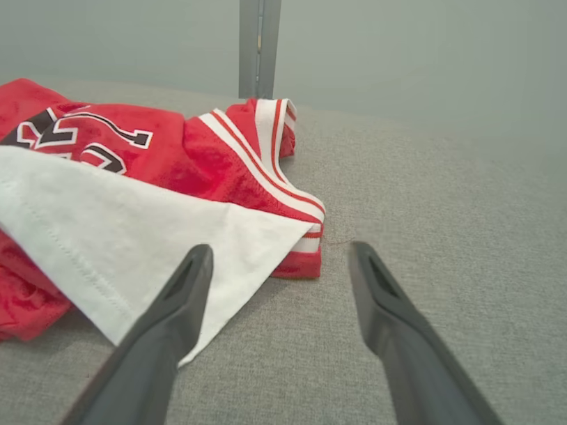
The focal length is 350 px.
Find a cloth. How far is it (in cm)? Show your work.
Pixel: (104, 229)
Opposite edges: (98, 328), (136, 180)
Span in pixels = √((136 - 98)² + (328 - 180)²) = 153 px
Physical span ≈ 7.4 cm
Depth = focal length · physical span / span in pixels = 350 · 7.4 / 153 = 16.9 cm
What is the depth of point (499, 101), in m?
0.69
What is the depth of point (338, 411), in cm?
16.5
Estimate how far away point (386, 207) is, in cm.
27.3
